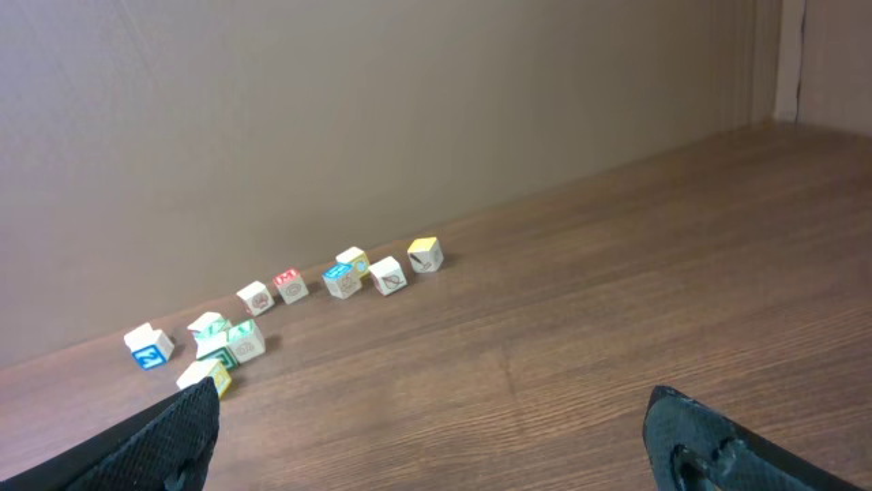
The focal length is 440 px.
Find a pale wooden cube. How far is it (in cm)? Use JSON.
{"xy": [388, 278], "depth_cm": 50.6}
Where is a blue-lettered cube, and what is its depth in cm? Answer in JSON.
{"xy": [150, 345], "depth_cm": 51.8}
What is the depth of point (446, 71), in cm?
55.2
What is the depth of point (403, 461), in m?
0.306
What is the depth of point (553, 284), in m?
0.432
